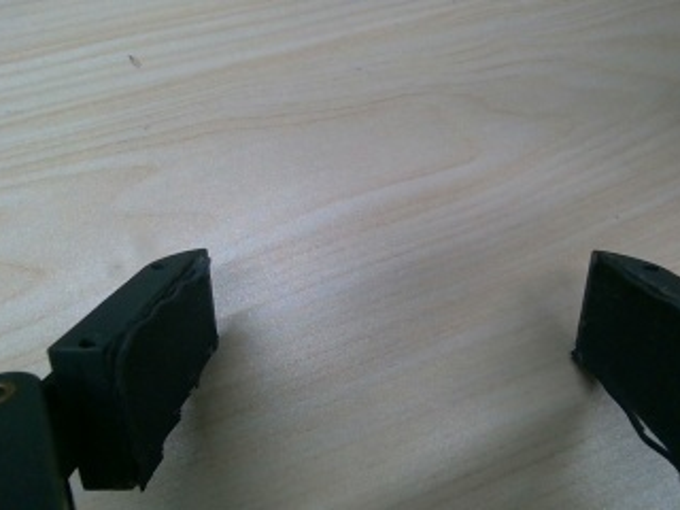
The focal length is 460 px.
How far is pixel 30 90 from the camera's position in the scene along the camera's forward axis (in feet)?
0.475

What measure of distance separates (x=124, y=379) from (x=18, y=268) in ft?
0.247

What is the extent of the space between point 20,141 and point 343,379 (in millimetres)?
115

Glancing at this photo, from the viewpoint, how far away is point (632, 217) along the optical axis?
0.117m

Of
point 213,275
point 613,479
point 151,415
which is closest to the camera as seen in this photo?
point 151,415

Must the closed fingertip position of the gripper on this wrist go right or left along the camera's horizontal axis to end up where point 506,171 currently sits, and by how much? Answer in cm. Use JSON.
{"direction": "right", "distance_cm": 3.1}

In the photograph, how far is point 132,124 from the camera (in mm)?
137

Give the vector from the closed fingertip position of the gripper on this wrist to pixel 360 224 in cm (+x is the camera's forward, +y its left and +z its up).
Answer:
(0.5, 0.9, 1.5)

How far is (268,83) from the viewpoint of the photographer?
14.3cm

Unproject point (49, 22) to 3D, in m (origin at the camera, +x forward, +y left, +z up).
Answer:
(0.160, 0.098, 0.079)

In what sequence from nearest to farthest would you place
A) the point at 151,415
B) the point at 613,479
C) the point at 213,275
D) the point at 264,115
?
the point at 151,415 → the point at 613,479 → the point at 213,275 → the point at 264,115

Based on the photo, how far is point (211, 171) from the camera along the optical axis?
12.8 centimetres

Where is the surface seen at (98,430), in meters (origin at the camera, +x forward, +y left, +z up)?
(0.063, 0.032, -0.023)

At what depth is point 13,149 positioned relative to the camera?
0.134 m

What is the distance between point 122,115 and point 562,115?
0.130 m

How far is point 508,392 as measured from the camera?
9.8 cm

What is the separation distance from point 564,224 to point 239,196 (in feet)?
0.279

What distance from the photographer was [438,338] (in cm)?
10.4

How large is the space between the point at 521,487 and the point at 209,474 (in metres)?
0.062

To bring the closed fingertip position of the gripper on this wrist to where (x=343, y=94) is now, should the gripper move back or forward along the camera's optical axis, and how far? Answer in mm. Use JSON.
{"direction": "forward", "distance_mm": 27}

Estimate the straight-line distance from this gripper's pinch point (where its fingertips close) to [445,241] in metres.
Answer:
0.017

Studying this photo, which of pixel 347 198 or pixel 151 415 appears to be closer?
pixel 151 415

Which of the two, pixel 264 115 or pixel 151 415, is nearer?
pixel 151 415

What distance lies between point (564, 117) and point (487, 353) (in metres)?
0.078

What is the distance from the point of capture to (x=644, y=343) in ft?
0.238

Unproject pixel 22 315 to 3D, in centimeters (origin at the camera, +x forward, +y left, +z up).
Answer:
(11.0, 7.4, -1.4)

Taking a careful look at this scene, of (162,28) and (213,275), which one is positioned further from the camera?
(162,28)
